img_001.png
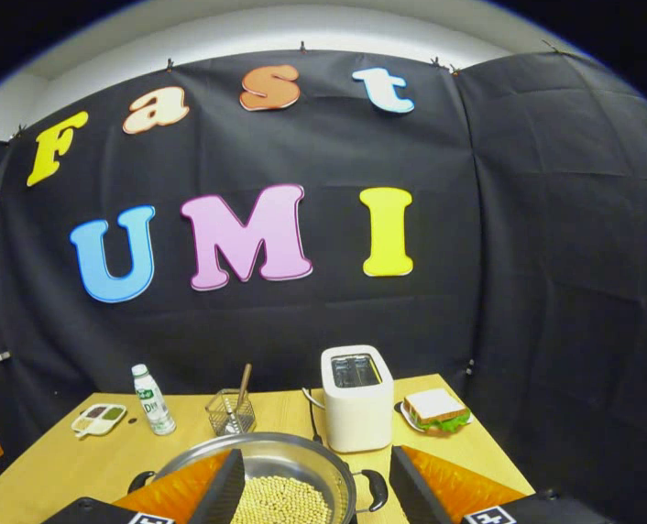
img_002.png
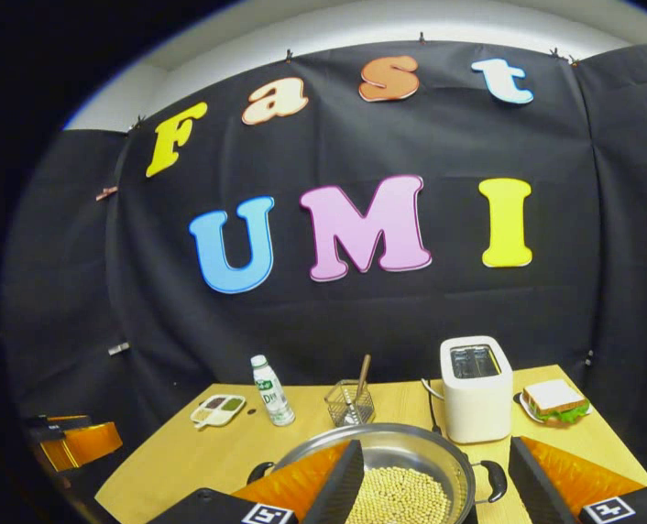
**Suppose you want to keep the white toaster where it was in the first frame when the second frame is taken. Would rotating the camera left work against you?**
yes

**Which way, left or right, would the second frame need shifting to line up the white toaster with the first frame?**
left

